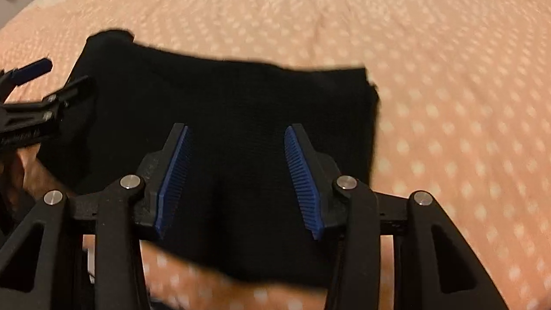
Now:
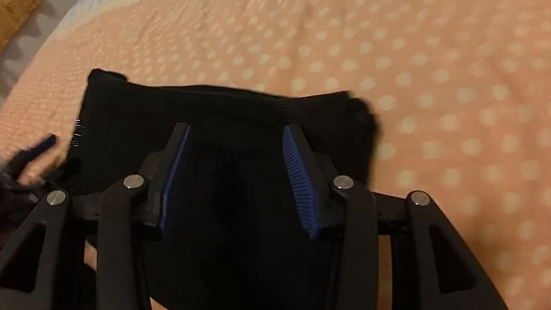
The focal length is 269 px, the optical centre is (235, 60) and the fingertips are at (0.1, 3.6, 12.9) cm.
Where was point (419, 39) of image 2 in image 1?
[410, 54]
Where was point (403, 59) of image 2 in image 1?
[398, 66]
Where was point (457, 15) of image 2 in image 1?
[440, 44]
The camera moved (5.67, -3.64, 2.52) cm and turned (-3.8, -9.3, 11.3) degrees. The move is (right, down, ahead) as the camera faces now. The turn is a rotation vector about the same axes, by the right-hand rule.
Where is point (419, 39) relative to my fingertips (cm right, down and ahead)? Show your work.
Same point in image 1: (410, 54)
Lens distortion: too large to triangulate
Depth by eye ≈ 14.5 cm
Right of the camera ≈ 11.9 cm
Down from the camera ≈ -1.4 cm
Offset = (right, down, depth) − fingertips = (11.9, -1.4, 14.5) − (0.1, 3.6, 12.9) = (11.8, -5.0, 1.6) cm
Between the fingers? no
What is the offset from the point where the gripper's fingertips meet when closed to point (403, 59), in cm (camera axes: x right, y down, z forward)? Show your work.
Same point in image 1: (398, 66)
Lens distortion: too large to triangulate
Depth by eye ≈ 14.3 cm
Right of the camera ≈ 10.4 cm
Down from the camera ≈ -0.1 cm
Offset = (right, down, depth) − fingertips = (10.4, -0.1, 14.3) − (0.1, 3.6, 12.9) = (10.3, -3.7, 1.4) cm
Between the fingers? no
